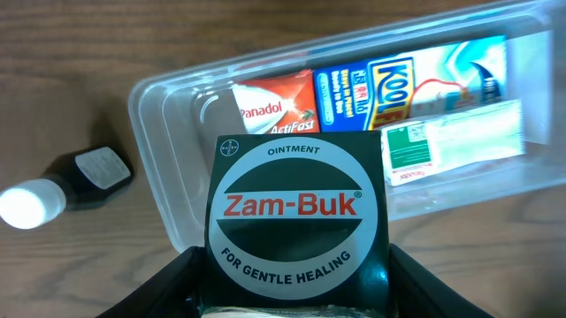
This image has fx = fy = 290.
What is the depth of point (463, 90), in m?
0.260
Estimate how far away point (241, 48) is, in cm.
27.3
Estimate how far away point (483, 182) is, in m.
0.242
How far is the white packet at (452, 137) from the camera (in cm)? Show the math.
True size: about 4.7 cm
Edge pixels: (446, 113), (459, 166)
Apparent size = sqrt((459 - 446)^2 + (166 - 113)^2) = 55 px
Depth = focal length * true size / apparent size = 290 * 4.7 / 55 = 24.8 cm
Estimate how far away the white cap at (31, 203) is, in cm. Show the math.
True size: about 2.9 cm
Edge pixels: (23, 183), (40, 225)
Apparent size = sqrt((40 - 23)^2 + (225 - 183)^2) = 45 px
Depth = focal length * true size / apparent size = 290 * 2.9 / 45 = 18.7 cm
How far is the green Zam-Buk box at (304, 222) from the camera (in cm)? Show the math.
True size: about 5.4 cm
Edge pixels: (207, 222), (386, 222)
Apparent size = 386 - 207 = 179 px
Depth = focal length * true size / apparent size = 290 * 5.4 / 179 = 8.7 cm
